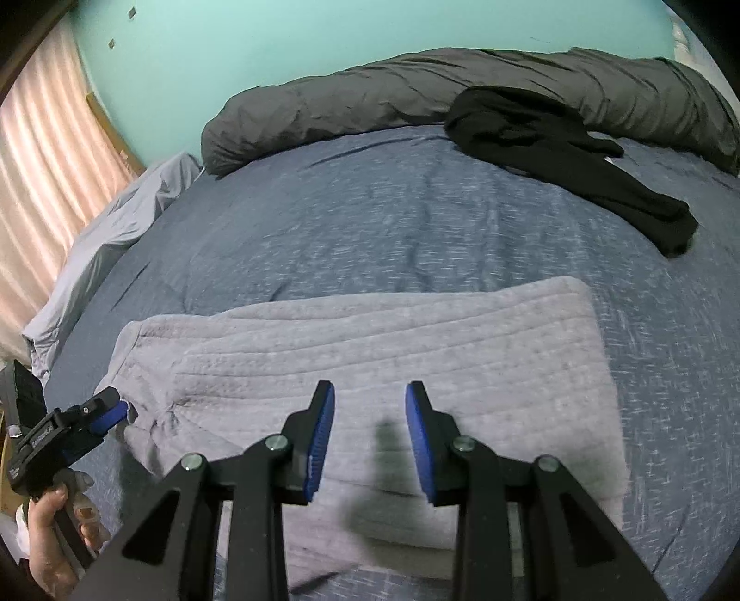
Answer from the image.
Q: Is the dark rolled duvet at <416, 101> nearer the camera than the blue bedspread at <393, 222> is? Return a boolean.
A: false
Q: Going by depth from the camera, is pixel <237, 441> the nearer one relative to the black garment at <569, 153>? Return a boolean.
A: true
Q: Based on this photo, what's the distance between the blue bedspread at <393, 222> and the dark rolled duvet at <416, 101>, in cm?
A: 39.9
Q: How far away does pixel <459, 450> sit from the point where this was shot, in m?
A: 0.075
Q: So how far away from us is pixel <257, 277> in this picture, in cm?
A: 35.8
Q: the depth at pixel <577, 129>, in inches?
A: 14.2
